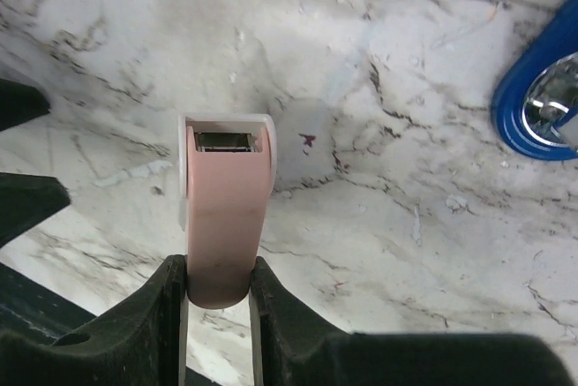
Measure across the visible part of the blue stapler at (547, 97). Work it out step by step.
True size ≈ 3.9 cm
Edge pixels: (547, 26), (547, 159)
Apparent size = 159 - 26 = 133 px
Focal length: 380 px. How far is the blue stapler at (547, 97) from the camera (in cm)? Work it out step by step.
Depth = focal length · true size / apparent size = 380 · 3.9 / 133 = 11.1 cm
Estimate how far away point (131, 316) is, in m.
0.086
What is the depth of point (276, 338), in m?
0.070
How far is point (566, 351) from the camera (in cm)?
16.8
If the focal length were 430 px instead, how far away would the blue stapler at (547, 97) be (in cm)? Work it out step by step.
Depth = focal length · true size / apparent size = 430 · 3.9 / 133 = 12.6 cm
